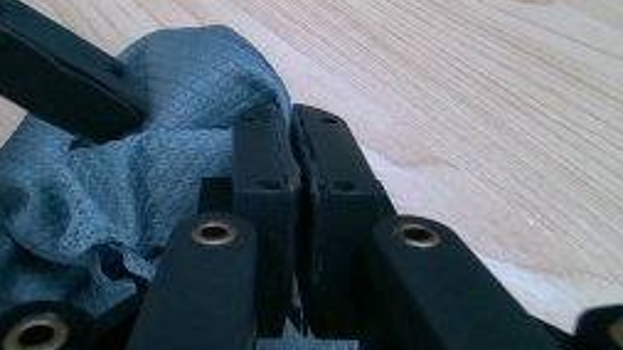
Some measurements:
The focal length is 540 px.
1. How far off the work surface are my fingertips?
Approx. 2.3 inches.
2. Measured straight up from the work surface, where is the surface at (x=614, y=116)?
Approx. 0.0 inches.
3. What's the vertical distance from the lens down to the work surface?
Approx. 6.1 inches.
